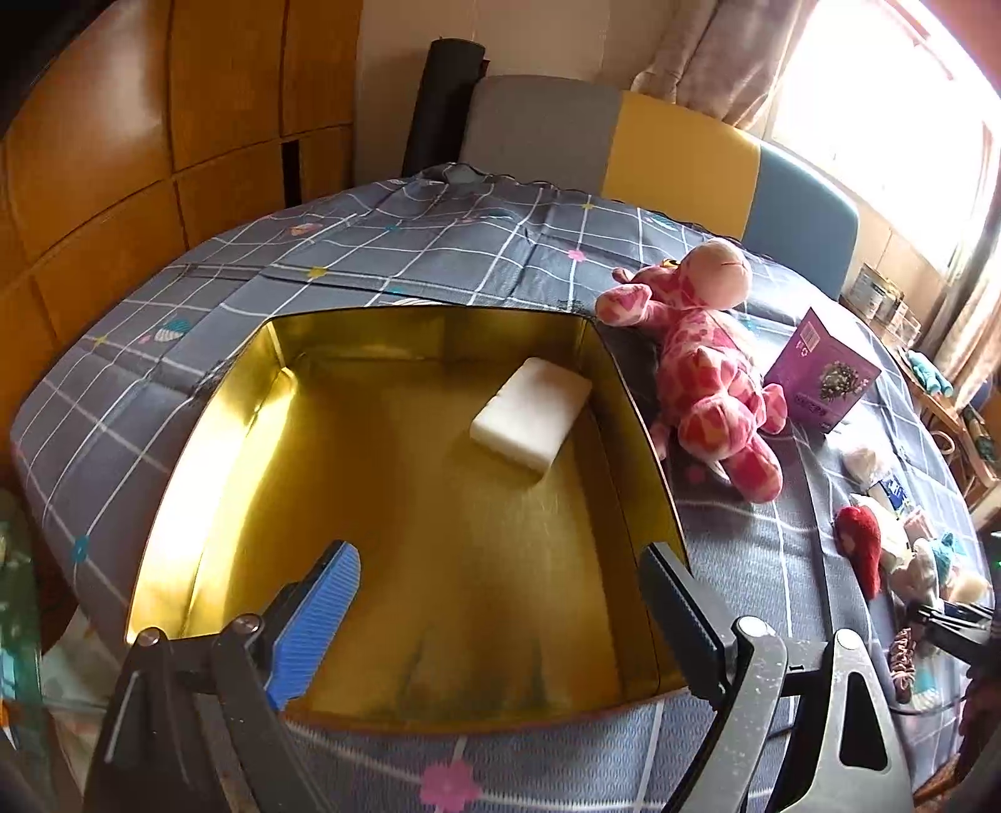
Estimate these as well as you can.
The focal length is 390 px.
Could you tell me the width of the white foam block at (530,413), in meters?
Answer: 0.056 meters.
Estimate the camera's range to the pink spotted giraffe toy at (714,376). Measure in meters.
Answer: 0.224 meters.
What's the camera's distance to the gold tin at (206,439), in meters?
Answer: 0.194 meters.
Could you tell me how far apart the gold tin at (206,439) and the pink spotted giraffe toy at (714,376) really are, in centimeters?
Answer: 33.4 centimeters.
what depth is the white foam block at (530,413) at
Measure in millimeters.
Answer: 254 millimeters.
